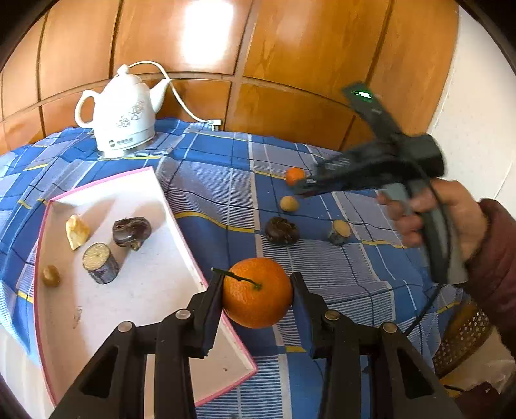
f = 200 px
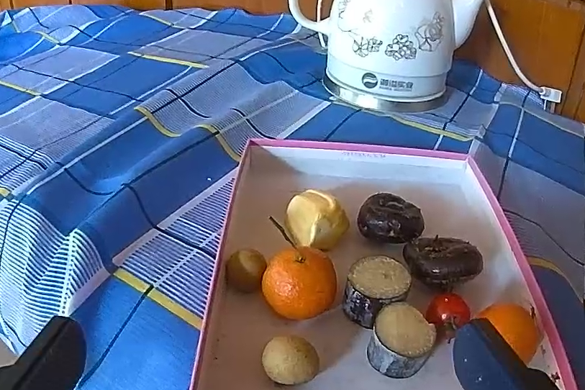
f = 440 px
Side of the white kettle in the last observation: right.
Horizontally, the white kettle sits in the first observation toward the left.
